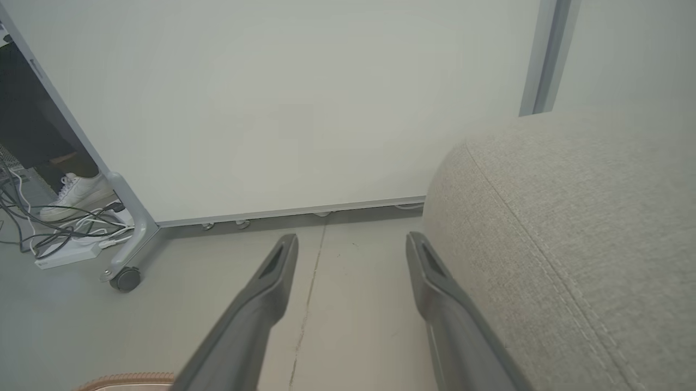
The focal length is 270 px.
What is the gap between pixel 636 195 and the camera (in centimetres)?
15.6

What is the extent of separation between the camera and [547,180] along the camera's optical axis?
198 millimetres

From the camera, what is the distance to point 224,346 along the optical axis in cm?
6.1

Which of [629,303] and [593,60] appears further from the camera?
[593,60]

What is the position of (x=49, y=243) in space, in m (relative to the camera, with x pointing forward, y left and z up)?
(0.874, 1.033, -0.162)

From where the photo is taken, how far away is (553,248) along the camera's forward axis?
0.156 meters

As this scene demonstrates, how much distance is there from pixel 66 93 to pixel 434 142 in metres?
0.812

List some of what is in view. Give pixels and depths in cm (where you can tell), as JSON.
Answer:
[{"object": "wheeled white partition", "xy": [283, 108], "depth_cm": 58.0}, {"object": "loose cables", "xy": [32, 217]}]

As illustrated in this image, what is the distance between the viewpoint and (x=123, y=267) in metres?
0.652

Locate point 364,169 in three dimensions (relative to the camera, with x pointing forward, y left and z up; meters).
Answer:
(0.653, -0.040, 0.062)

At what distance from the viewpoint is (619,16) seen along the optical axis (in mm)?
475

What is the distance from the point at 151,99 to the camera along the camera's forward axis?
575 mm

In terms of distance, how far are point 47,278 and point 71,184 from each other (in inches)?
20.69

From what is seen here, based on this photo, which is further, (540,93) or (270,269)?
(540,93)

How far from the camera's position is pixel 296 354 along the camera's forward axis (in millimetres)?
465

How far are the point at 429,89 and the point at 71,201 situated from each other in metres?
1.452

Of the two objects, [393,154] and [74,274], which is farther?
[74,274]

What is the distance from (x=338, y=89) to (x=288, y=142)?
0.536ft
